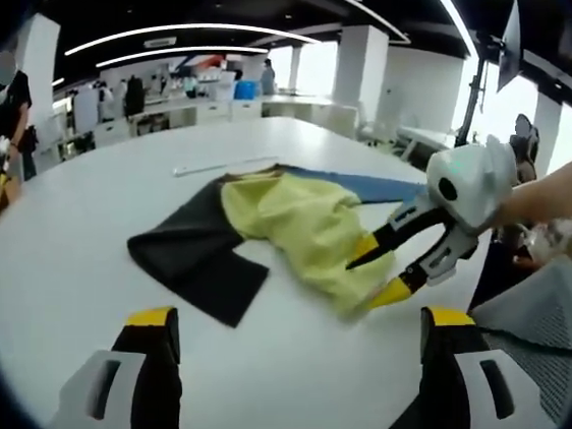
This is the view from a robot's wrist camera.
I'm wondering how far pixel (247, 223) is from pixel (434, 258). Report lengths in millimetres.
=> roughly 252mm
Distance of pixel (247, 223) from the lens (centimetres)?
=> 32.1cm or so.
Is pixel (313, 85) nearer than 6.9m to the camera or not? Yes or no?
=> yes
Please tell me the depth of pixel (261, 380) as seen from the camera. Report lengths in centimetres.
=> Roughly 14.9cm.
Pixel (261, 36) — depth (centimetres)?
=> Close to 434.4cm.
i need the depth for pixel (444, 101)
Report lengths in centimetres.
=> That's 286.8cm.
